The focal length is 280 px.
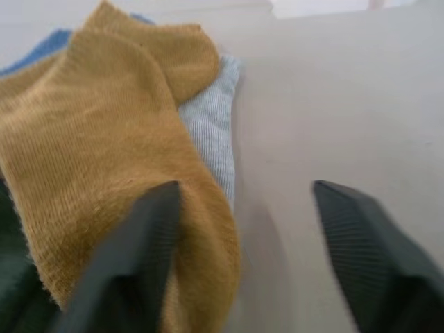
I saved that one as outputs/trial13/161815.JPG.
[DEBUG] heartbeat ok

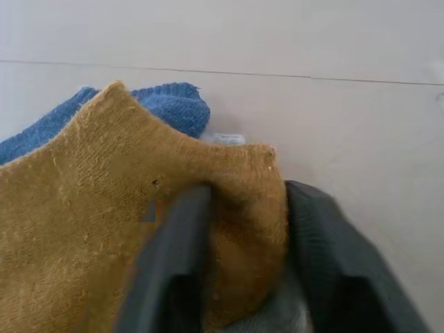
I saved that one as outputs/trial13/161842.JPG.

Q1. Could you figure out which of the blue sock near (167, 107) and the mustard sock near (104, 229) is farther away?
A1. The blue sock.

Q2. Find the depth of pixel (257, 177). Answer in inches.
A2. 3.3 inches.

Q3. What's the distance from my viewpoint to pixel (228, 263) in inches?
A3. 3.2 inches.

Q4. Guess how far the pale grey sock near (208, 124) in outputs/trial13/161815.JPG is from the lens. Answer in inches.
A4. 6.2 inches.

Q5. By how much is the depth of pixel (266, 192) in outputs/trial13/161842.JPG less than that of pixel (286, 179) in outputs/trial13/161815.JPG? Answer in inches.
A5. 2.4 inches.

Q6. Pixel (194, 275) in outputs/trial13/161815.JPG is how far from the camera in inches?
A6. 3.7 inches.

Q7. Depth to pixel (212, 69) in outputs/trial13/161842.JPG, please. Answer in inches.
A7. 7.4 inches.

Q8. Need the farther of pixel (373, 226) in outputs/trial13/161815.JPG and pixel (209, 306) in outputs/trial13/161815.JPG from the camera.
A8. Pixel (209, 306) in outputs/trial13/161815.JPG.

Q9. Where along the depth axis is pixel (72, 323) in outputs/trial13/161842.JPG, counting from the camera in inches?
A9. 3.1 inches.

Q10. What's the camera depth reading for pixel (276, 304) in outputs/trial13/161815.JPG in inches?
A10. 4.1 inches.

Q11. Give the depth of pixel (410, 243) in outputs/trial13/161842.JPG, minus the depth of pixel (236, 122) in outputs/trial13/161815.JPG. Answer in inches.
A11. -2.8 inches.

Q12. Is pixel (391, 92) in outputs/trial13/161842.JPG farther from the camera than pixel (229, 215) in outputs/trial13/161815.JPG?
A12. Yes.

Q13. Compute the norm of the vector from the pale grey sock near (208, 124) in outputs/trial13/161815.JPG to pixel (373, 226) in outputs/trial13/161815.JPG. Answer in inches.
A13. 4.2 inches.

